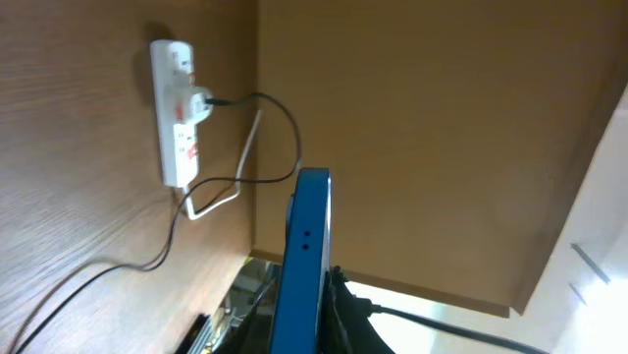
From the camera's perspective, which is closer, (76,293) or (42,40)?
(42,40)

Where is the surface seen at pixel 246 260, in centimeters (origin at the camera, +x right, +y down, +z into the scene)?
(-20.7, 24.8, 96.7)

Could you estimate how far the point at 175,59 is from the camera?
1.385ft

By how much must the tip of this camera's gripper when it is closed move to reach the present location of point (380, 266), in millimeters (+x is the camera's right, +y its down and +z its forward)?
(195, 230, 850)

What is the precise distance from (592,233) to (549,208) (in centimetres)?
228.8

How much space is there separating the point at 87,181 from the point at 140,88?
13.3 centimetres

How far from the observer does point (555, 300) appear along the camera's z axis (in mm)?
2640

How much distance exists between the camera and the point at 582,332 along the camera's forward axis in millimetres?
2566

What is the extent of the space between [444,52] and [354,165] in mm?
336

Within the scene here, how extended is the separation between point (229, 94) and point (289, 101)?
196 mm

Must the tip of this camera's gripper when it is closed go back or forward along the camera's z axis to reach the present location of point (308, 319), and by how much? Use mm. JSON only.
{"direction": "back", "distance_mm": 27}

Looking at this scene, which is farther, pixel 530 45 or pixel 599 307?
pixel 599 307

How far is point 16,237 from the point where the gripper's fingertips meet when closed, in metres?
0.318

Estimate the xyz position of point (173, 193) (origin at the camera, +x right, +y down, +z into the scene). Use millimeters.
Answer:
(-228, 24, 511)

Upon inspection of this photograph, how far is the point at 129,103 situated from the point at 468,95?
0.669m

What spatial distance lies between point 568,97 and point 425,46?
1.057 ft

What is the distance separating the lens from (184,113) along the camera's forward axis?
0.419m

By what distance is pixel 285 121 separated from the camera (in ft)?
2.770

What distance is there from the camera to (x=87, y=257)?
357mm

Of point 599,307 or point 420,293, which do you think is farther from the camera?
point 599,307

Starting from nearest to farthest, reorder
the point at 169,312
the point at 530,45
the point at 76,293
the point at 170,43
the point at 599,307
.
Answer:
the point at 76,293 → the point at 170,43 → the point at 169,312 → the point at 530,45 → the point at 599,307

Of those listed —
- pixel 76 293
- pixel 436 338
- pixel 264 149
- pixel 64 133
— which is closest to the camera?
pixel 64 133

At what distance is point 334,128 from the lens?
818mm

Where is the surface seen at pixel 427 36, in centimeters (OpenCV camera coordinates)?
(24.6, -30.8, 69.3)

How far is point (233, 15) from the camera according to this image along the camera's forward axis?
63.0cm

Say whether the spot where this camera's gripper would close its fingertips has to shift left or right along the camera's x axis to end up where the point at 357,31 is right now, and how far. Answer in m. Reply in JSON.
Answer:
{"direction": "right", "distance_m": 0.098}

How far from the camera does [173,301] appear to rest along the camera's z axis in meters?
0.556
